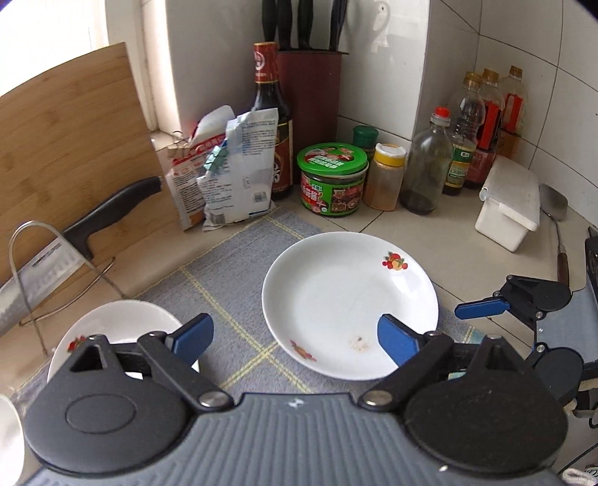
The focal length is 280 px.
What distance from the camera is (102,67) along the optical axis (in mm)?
214

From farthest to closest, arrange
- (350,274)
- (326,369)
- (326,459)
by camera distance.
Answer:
(350,274), (326,369), (326,459)

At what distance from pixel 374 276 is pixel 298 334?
11.9 centimetres

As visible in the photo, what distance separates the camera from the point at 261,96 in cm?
33.6

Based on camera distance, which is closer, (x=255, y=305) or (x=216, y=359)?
(x=216, y=359)

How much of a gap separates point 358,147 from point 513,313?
325 millimetres

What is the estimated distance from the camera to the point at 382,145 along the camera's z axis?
1.271 ft

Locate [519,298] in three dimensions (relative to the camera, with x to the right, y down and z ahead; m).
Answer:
(0.208, 0.045, 0.195)

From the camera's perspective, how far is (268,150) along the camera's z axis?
1.167 ft

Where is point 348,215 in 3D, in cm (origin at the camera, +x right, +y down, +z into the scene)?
(8.0, -5.2, 41.7)

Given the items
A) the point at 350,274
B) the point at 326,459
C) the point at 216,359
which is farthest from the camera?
the point at 350,274

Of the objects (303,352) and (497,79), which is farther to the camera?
(497,79)

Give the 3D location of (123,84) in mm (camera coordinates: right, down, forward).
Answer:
(-205, -197, 239)

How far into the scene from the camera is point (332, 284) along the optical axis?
0.323 m

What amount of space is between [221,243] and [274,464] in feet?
1.137

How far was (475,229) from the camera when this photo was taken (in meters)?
0.402

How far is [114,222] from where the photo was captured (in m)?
0.264

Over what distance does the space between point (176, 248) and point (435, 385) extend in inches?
14.55

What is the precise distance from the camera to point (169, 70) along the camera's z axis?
30.9 cm

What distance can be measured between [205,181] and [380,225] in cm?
25.7

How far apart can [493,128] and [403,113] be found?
21.8 centimetres

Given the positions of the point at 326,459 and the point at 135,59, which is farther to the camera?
the point at 135,59

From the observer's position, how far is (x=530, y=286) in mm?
189
